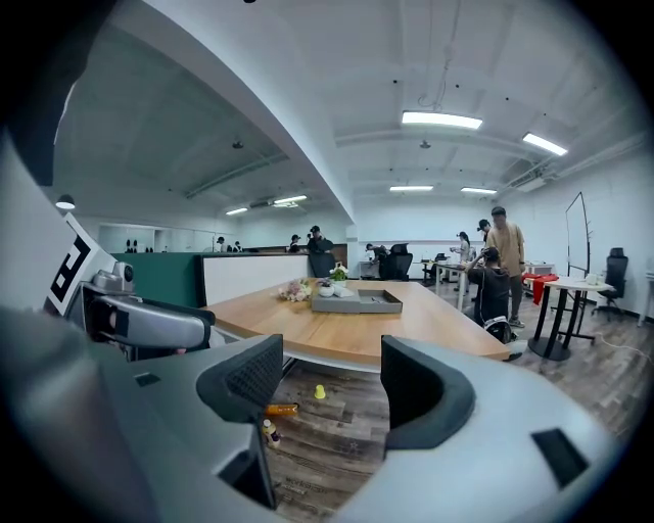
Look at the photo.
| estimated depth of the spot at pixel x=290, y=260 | 1212 mm |
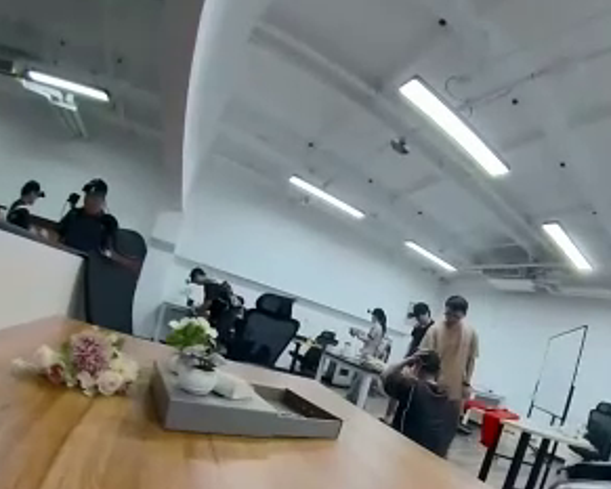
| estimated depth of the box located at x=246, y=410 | 471 mm |
